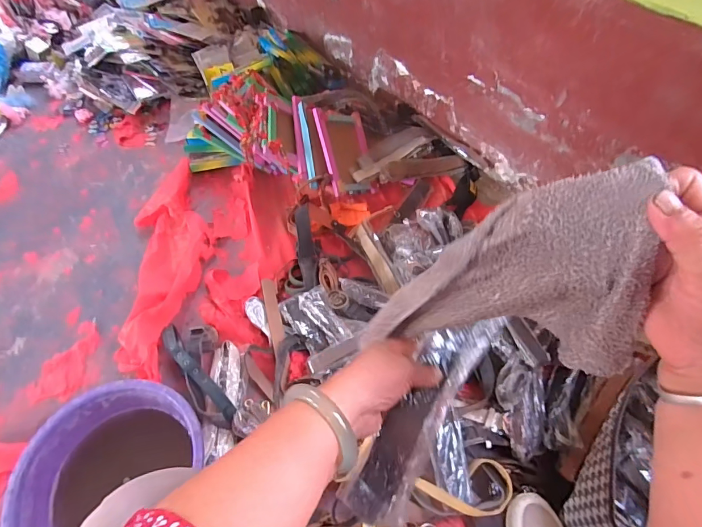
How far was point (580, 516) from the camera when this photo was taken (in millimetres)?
664

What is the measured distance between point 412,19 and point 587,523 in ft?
3.710

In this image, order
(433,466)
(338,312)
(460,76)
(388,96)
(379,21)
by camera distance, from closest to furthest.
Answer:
(433,466)
(338,312)
(460,76)
(379,21)
(388,96)

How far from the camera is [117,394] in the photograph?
2.432 feet

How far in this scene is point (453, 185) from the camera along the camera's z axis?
1148 mm

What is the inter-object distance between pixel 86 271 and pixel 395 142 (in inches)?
33.30

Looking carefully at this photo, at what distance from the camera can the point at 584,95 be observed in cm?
84.3

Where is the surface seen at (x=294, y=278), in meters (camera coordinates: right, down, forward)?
(-0.127, 0.034, 0.935)

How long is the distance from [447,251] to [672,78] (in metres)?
0.685

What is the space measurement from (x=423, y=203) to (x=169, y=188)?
668 millimetres

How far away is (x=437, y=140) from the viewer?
1202 millimetres

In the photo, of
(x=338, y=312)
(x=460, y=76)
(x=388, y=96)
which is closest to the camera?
(x=338, y=312)

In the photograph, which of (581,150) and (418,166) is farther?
(418,166)

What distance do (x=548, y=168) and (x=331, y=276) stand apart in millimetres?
591

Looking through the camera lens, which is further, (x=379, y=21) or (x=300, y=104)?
(x=379, y=21)

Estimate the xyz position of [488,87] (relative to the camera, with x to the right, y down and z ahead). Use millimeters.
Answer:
(331, -425, 1004)

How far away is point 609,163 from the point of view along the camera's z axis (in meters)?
0.883

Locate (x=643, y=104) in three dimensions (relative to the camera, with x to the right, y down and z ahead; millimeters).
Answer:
(543, -296, 773)

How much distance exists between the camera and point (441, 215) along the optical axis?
2.754ft

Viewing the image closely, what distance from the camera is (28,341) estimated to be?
0.904 metres

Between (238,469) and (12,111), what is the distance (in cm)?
159.1

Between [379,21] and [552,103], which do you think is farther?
[379,21]

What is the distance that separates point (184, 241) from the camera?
103.5 centimetres
